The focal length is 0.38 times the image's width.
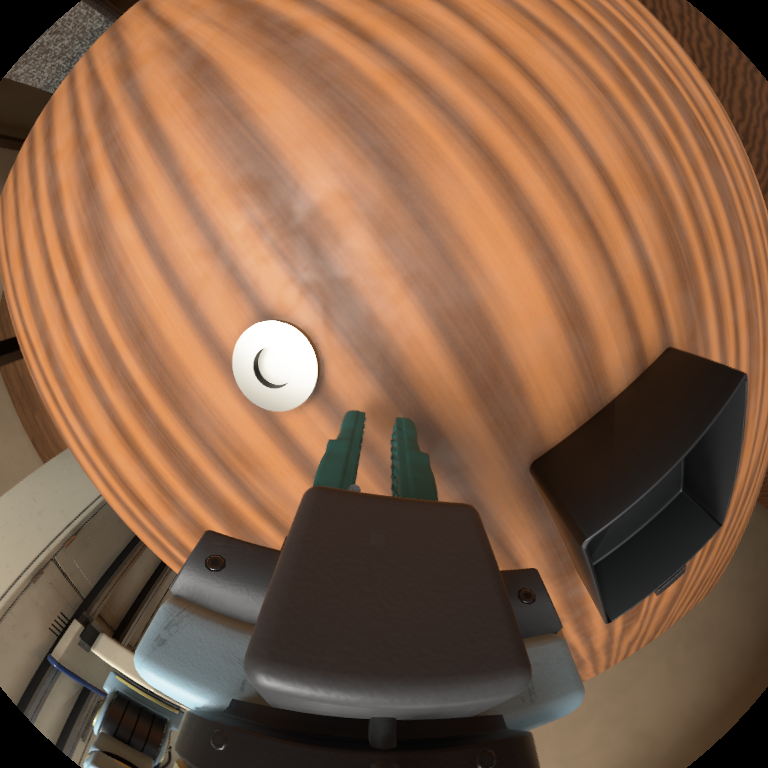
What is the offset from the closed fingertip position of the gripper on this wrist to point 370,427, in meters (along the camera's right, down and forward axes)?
(-0.006, 0.005, 0.032)

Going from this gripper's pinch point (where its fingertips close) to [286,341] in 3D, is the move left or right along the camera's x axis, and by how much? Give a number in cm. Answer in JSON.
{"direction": "left", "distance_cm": 5.7}

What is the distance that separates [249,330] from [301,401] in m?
0.057

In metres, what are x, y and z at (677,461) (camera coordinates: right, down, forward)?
(0.174, 0.046, 0.108)

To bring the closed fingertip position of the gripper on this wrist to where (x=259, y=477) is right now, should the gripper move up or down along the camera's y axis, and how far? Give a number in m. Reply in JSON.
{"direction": "down", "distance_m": 0.050}

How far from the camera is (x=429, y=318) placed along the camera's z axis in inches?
6.95

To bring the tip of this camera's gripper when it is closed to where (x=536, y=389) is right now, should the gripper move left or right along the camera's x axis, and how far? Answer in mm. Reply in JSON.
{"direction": "right", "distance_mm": 111}

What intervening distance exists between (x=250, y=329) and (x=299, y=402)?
5.7 cm

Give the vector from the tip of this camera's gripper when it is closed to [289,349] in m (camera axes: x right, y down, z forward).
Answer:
(-0.055, -0.046, 0.008)

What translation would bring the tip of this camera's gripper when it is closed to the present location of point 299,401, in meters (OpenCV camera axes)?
(-0.052, -0.013, 0.019)

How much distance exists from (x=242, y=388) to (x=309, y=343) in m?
0.058

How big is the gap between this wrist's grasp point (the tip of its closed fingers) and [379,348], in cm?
4.9

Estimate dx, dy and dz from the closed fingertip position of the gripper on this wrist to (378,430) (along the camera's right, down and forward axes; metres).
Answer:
(-0.001, 0.007, 0.033)

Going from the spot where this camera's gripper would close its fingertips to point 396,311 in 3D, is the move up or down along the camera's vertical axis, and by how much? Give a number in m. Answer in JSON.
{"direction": "up", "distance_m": 0.069}

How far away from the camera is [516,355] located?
0.598 ft

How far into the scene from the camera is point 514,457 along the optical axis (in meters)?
0.206

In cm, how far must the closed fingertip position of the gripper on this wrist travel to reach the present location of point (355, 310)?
7.2

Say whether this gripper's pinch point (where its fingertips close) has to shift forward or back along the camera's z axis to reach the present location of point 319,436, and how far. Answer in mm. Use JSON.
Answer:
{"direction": "forward", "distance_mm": 35}

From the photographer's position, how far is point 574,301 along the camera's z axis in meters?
0.170

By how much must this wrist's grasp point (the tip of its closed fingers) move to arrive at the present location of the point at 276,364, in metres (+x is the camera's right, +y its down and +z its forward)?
(-0.068, -0.038, 0.020)
